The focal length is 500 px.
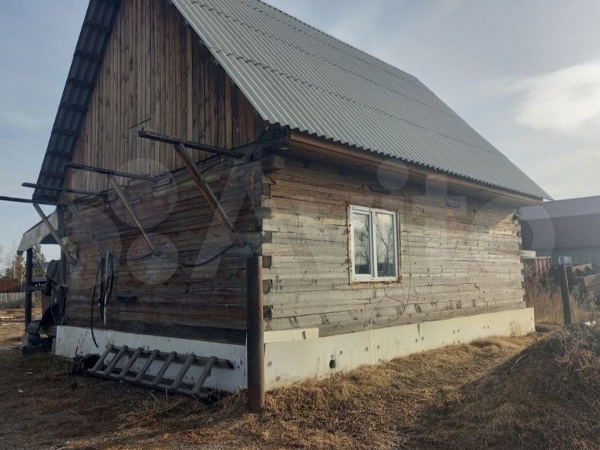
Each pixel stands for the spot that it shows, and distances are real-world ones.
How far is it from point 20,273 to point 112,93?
31.1 m

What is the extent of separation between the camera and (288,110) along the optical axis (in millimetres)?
6991

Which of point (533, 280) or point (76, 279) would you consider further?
point (533, 280)

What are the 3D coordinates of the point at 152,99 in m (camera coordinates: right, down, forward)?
(-2.73, -2.32, 9.26)

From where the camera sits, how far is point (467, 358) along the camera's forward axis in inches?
353

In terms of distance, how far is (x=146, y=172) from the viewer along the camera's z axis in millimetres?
9209

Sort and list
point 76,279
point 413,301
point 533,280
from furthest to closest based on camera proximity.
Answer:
point 533,280 → point 76,279 → point 413,301

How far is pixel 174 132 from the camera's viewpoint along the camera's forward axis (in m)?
8.60

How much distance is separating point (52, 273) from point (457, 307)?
10.1 metres

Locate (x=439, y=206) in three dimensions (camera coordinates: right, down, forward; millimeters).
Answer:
(2827, -379, 10198)

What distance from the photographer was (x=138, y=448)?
17.2 feet

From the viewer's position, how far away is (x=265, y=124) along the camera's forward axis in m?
6.42

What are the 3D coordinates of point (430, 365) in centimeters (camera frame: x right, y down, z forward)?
(216, 232, 829)

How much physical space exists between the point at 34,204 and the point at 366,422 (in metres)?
7.74

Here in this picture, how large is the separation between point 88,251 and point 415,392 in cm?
773

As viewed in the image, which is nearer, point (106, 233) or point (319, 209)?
point (319, 209)

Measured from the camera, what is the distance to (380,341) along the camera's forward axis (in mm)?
8345

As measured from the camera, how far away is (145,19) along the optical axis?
958 cm

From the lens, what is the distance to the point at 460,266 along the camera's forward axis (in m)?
10.7

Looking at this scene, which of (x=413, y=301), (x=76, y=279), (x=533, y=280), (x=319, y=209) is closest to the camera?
(x=319, y=209)

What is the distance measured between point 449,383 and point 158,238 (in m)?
5.34

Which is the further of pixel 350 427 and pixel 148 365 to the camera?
pixel 148 365

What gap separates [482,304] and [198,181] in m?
7.40
